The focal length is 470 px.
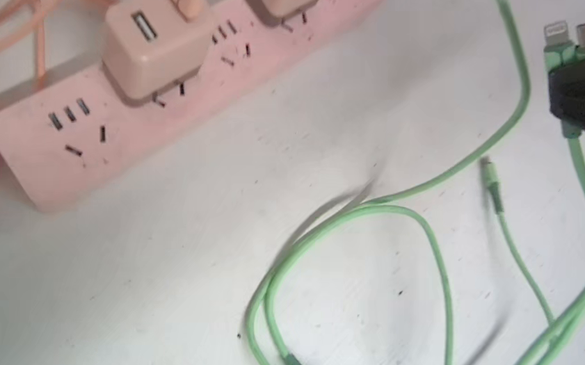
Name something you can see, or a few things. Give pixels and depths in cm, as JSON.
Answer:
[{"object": "pink power strip", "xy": [77, 168], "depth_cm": 20.0}]

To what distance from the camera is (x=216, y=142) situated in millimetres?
253

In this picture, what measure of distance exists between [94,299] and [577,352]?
290 millimetres

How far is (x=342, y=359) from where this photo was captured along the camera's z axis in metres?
0.250

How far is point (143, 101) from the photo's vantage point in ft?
0.688

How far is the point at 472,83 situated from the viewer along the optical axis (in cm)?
33.6

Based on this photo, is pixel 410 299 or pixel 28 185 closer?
pixel 28 185

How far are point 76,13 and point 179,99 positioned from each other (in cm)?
7.9

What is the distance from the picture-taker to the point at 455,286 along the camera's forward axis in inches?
11.31

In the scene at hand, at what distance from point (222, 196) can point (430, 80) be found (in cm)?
16.8

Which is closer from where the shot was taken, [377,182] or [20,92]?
[20,92]

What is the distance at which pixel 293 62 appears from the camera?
283 mm

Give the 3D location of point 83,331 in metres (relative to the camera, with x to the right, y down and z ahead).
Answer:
(-0.091, 0.059, 0.210)

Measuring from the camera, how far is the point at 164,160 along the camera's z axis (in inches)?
9.46

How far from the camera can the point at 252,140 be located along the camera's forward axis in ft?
0.857

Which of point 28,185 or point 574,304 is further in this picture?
point 574,304

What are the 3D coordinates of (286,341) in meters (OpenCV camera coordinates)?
(-0.003, 0.072, 0.242)

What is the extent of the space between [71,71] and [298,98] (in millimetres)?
124
